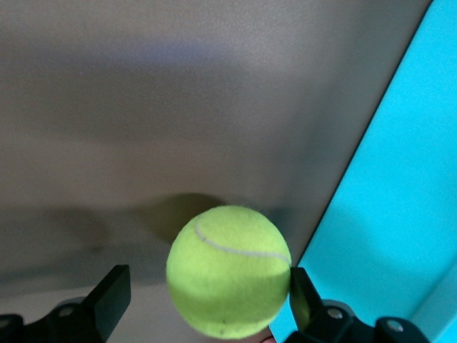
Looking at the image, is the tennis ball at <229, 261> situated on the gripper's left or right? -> right
